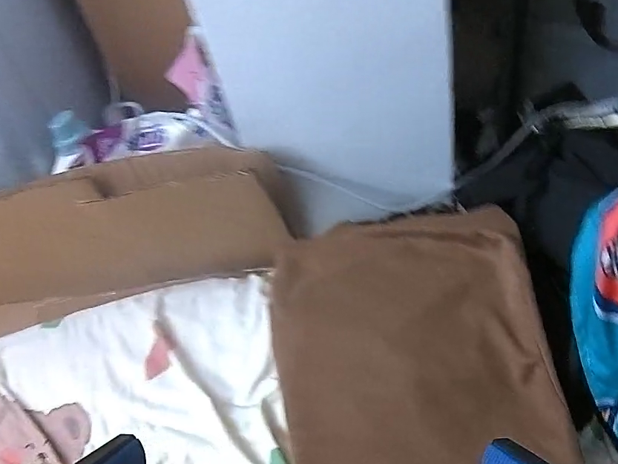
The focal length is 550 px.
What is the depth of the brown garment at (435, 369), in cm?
52.3
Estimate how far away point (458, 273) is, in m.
0.537
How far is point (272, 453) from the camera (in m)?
0.571
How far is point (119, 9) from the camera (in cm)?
71.3
